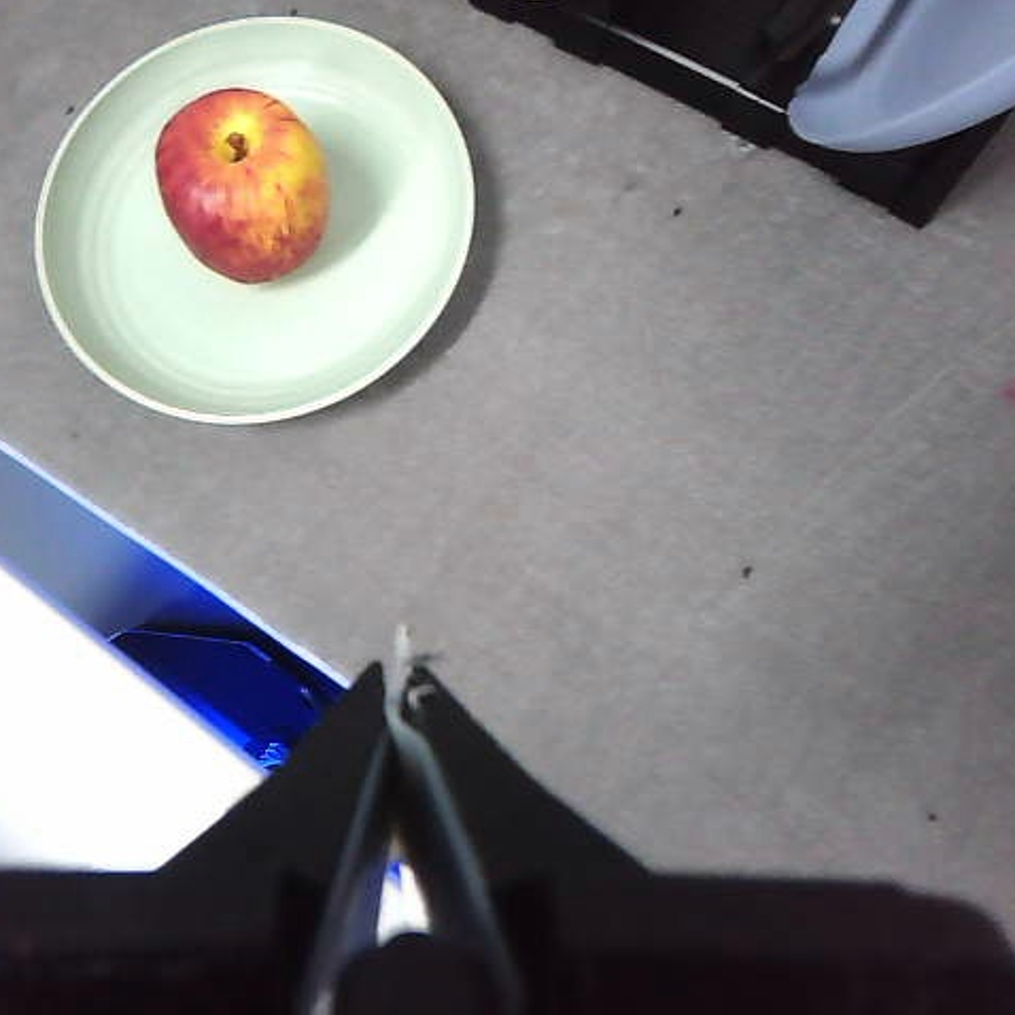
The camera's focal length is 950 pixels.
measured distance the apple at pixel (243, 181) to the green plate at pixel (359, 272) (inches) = 2.9
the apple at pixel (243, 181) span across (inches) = 2.6
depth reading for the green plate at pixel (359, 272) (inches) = 17.2
